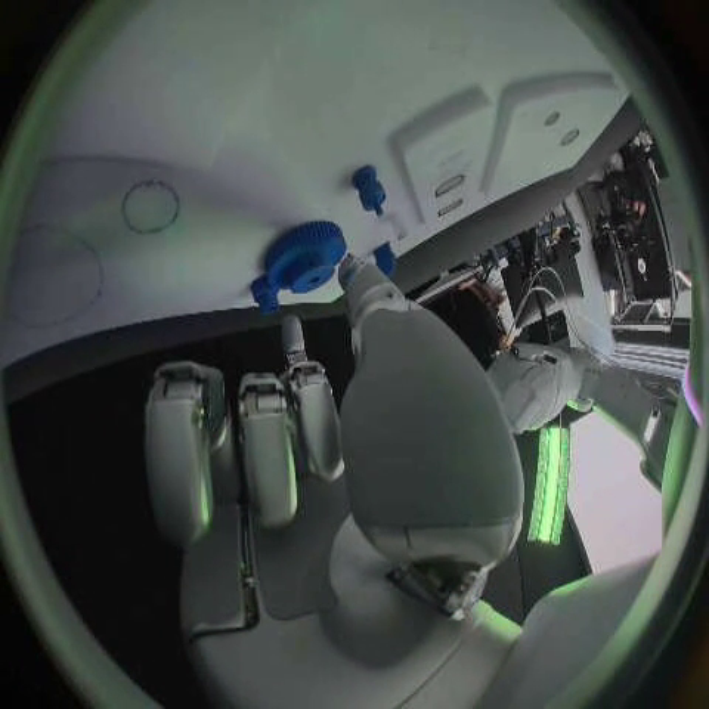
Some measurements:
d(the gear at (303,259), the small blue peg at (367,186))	2.2 inches.
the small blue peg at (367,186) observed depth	3.6 inches.
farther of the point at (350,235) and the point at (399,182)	The point at (350,235).
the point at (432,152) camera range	3.2 inches.
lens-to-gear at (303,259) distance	5.0 inches.
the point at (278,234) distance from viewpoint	4.3 inches.
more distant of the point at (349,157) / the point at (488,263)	The point at (488,263).
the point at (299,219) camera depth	4.2 inches.
